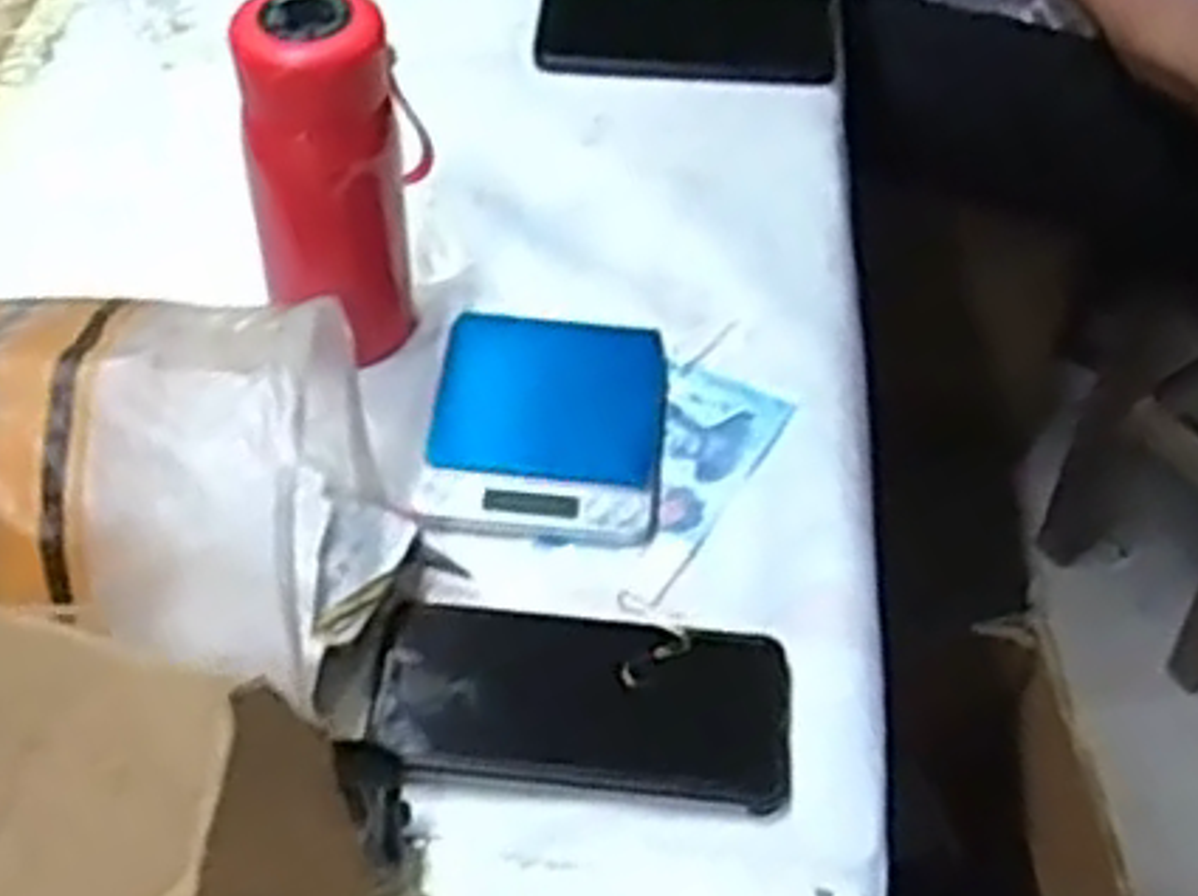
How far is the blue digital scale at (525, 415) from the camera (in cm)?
72.6
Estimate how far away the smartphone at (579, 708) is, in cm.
63.3
